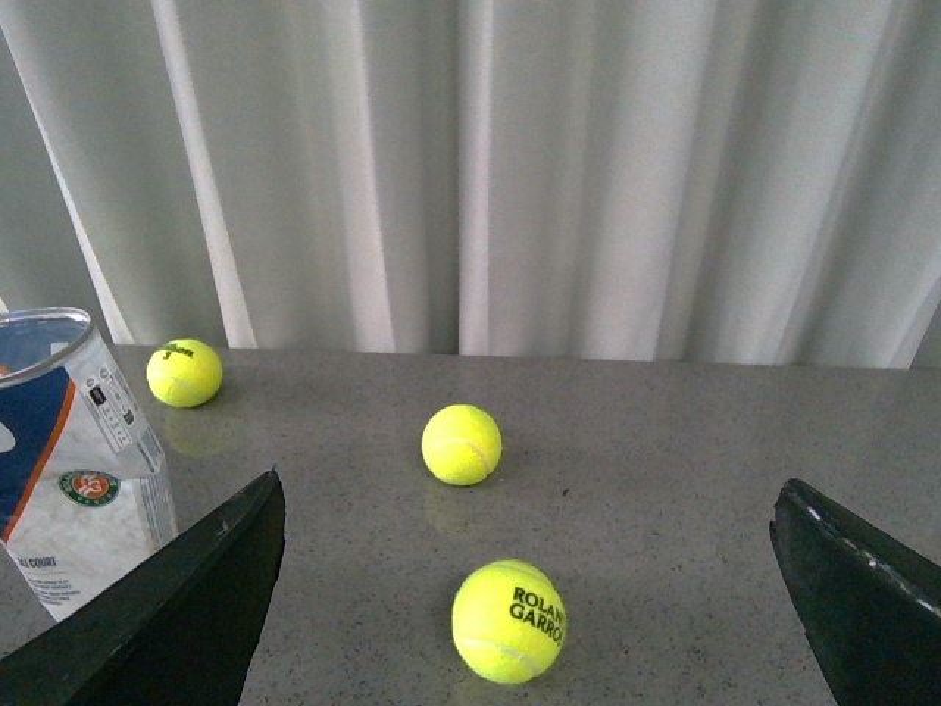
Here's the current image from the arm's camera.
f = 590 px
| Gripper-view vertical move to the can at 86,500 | down |
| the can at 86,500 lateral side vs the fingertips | left |
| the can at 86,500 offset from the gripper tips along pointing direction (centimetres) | 13 |
